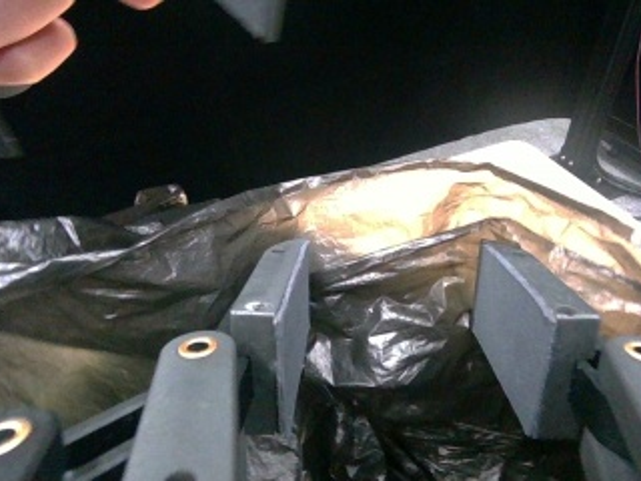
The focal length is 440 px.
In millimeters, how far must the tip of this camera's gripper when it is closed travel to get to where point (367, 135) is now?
1183

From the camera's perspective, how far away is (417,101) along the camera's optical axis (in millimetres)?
1220

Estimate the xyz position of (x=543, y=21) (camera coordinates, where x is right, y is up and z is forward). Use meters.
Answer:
(0.623, 0.612, 1.166)

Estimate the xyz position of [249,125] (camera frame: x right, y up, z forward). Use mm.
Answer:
(-180, 295, 1130)

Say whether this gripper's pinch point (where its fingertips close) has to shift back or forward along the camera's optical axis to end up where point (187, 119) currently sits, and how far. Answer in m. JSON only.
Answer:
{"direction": "forward", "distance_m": 0.967}

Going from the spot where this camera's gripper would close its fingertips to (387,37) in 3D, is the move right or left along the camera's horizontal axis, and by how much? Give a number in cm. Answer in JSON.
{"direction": "right", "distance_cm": 15.3}

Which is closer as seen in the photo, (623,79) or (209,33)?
(209,33)

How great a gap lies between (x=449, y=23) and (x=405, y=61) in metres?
0.143

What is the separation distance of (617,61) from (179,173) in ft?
4.245

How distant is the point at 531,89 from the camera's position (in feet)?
4.305

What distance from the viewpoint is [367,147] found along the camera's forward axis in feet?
4.180

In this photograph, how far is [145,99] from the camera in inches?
40.26

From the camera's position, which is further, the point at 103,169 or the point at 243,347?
the point at 103,169

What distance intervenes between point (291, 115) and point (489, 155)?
67.5 centimetres

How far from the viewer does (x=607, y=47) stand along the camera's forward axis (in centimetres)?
120.5

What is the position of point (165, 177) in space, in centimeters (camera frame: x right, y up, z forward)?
(-40.1, 16.4, 116.2)

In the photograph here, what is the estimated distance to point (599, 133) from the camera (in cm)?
138.0

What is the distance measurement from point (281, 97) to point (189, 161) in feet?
0.953

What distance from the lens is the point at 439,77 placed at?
1.188m

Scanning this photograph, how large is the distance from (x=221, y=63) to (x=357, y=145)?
43.4cm

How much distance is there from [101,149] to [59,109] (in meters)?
0.118

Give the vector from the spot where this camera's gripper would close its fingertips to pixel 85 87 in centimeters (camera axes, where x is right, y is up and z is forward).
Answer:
(-52.4, 33.9, 86.3)

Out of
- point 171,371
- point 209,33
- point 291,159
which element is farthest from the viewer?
point 291,159

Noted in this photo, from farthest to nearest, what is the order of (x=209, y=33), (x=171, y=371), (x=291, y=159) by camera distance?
(x=291, y=159), (x=209, y=33), (x=171, y=371)

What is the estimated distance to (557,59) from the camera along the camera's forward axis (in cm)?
126.4

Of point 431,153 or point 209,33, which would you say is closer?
point 209,33

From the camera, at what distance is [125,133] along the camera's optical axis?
106.1 cm
